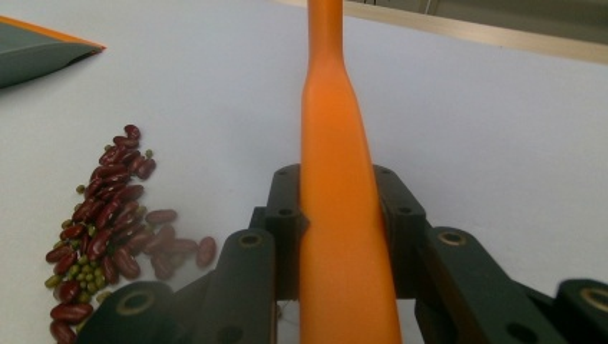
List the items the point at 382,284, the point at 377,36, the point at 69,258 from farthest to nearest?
the point at 377,36 → the point at 69,258 → the point at 382,284

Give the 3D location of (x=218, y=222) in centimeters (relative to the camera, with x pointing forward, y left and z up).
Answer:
(15.9, 4.3, -2.6)

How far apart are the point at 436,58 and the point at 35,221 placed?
1.011 feet

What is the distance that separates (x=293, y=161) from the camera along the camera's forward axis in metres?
0.19

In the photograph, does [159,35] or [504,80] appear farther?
[159,35]

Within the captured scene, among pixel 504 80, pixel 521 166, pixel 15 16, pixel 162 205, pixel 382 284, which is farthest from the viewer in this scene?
pixel 15 16

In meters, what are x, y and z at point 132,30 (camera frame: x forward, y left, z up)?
(0.312, 0.172, 0.142)

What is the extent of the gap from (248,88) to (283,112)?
0.138 ft

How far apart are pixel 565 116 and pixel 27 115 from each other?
381mm

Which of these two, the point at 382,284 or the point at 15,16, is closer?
the point at 382,284

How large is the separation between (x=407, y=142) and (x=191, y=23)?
258 millimetres

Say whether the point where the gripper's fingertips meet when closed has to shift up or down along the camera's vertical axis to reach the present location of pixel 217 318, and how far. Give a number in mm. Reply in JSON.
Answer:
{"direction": "down", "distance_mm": 17}

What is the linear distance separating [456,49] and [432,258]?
28.1cm

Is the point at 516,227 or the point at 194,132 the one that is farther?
the point at 194,132

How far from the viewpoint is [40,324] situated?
0.415 feet

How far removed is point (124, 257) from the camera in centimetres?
14.2

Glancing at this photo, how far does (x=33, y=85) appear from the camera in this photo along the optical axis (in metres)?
0.24

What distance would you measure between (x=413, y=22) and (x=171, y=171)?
328mm

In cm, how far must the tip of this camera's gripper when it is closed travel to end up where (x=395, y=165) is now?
8.9

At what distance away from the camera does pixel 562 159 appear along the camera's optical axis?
191 millimetres

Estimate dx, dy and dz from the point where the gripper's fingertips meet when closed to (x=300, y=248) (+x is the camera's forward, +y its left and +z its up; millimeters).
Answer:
(-36, 10, -12)

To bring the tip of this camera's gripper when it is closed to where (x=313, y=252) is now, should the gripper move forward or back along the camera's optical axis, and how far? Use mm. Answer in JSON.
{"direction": "back", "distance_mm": 39}

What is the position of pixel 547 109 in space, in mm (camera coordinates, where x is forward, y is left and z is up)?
(225, -177, 45)

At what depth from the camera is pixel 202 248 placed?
0.487 ft

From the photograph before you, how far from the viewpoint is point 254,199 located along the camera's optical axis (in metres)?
0.17

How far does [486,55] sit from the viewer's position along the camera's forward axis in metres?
0.28

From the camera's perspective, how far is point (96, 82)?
24.8 cm
